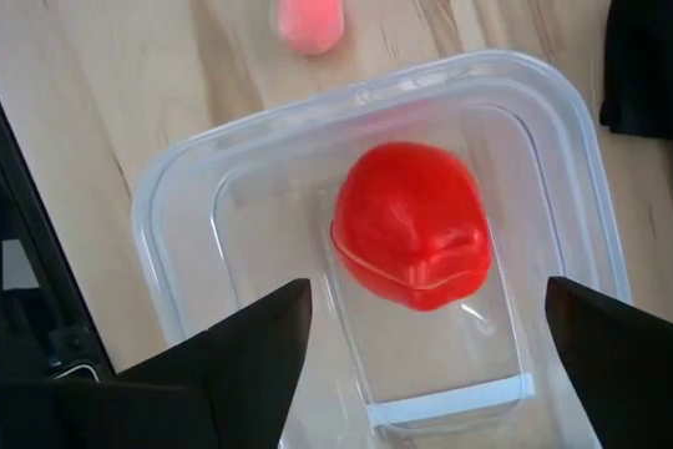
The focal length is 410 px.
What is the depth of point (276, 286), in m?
0.20
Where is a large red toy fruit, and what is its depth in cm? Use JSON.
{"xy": [410, 235], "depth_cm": 12.8}
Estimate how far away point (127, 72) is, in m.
0.19
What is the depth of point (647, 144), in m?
0.17
